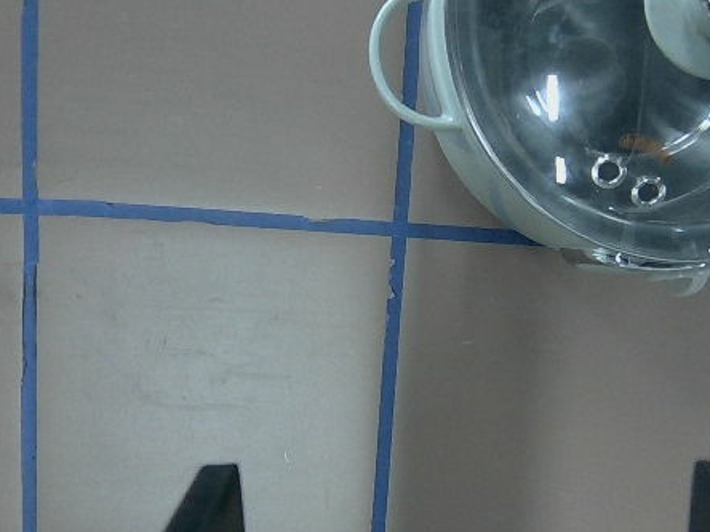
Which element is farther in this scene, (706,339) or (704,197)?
(706,339)

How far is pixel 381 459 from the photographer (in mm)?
506

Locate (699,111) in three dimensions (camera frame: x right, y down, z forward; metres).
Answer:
(0.205, -0.093, 0.436)

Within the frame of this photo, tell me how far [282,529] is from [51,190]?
0.888 ft

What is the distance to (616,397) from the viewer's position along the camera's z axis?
0.50 metres

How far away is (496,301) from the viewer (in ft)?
1.62

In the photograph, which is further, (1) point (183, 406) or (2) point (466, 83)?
(1) point (183, 406)

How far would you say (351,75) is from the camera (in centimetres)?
48.4

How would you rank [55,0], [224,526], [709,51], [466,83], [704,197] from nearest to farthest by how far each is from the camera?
[224,526] < [709,51] < [466,83] < [704,197] < [55,0]

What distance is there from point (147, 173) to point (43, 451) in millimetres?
200

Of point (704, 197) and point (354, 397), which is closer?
point (704, 197)

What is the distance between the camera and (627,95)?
16.91 inches

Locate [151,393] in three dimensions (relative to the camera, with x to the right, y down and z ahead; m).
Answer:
(-0.135, 0.086, 0.507)

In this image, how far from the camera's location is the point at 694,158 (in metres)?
0.43

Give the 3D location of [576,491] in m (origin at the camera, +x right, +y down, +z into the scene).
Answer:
(0.154, 0.157, 0.504)

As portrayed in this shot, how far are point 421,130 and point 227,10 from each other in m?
0.14

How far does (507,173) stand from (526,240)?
14.1cm

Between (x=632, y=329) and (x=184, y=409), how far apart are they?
0.31 metres

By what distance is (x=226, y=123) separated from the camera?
489 millimetres

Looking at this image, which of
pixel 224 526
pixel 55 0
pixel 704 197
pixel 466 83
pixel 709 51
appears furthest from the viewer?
pixel 55 0

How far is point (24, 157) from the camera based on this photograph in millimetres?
494

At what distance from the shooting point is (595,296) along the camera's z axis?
49.2cm

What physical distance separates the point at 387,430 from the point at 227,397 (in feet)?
0.36
